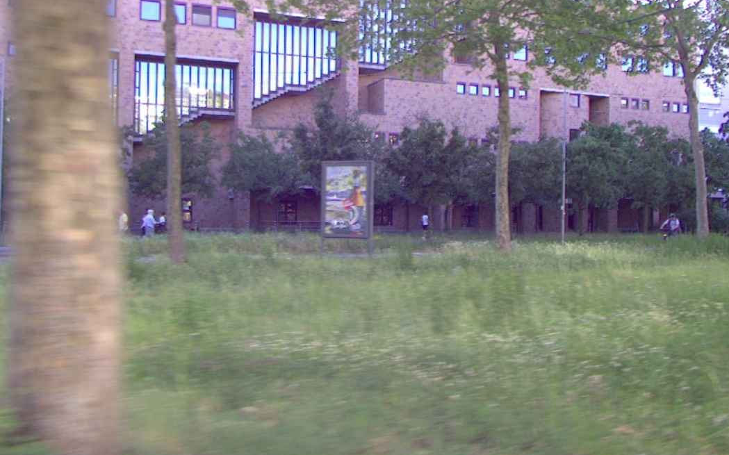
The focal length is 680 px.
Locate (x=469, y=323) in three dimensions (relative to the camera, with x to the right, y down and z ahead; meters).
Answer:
(1.02, 0.90, 6.75)

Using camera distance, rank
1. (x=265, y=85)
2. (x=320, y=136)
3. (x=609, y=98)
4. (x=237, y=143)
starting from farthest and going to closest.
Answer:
(x=609, y=98) → (x=265, y=85) → (x=237, y=143) → (x=320, y=136)

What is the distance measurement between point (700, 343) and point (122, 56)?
47639 millimetres

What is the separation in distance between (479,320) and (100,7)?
543 centimetres

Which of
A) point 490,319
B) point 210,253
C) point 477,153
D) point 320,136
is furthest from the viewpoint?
point 477,153

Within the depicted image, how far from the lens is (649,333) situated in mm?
6279

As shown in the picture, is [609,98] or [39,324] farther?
[609,98]

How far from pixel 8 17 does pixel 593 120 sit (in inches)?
2594

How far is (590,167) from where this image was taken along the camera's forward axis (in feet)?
124

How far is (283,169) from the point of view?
44.5 metres

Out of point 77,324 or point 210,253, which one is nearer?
point 77,324

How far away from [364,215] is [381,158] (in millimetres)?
17107

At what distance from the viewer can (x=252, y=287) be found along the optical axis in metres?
11.4

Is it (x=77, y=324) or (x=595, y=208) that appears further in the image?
(x=595, y=208)

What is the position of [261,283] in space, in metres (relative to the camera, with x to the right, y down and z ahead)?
(-1.75, 0.90, 11.55)

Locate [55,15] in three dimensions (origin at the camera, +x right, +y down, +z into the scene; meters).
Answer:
(-1.08, -0.71, 2.35)

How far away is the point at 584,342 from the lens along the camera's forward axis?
571 cm

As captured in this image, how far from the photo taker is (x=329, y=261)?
14.9 metres

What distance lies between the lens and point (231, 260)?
14.5m

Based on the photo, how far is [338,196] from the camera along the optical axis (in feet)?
58.8

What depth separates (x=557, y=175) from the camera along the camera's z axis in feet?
127

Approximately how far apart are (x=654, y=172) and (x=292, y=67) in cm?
2925

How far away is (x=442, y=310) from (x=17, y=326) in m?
4.49
